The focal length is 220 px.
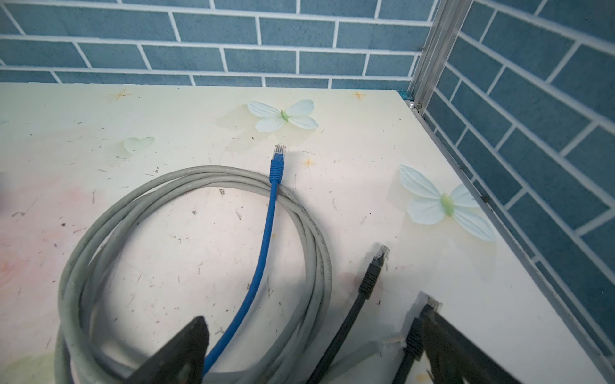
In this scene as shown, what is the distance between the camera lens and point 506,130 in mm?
274

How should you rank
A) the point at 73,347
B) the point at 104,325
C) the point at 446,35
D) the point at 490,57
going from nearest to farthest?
1. the point at 73,347
2. the point at 104,325
3. the point at 490,57
4. the point at 446,35

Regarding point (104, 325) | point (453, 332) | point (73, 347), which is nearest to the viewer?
point (453, 332)

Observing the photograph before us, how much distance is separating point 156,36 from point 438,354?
1.597ft

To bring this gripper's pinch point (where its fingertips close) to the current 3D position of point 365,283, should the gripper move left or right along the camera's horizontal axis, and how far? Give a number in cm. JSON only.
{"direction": "right", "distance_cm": 4.0}

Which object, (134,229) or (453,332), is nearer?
(453,332)

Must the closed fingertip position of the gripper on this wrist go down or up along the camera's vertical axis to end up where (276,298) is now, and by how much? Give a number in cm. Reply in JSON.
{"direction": "down", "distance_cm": 1.9}

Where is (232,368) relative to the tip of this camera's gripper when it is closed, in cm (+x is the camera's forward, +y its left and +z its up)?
(4.3, 5.0, -4.9)

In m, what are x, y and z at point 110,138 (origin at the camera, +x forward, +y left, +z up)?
(0.274, 0.257, 0.074)

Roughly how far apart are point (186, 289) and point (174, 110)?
26.8 cm

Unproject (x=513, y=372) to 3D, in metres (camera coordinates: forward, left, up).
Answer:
(0.146, -0.137, -0.109)

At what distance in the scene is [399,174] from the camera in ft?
0.866

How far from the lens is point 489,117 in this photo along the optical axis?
29.6cm

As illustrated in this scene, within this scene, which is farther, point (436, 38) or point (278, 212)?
point (436, 38)

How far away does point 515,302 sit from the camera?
17.6 centimetres

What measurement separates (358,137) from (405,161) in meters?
0.070

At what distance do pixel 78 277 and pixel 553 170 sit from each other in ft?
1.417

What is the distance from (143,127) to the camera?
0.960ft

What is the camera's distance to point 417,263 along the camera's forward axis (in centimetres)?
19.1

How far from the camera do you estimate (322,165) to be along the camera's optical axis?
10.38 inches

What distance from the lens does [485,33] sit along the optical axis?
0.298 m

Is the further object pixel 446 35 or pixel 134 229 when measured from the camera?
pixel 446 35

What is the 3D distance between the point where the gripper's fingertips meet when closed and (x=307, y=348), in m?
0.058

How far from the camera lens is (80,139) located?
269 millimetres

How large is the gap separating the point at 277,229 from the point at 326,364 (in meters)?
0.106

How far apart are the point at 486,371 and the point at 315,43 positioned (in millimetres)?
422

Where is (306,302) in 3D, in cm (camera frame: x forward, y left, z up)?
(15.2, 0.4, -6.7)
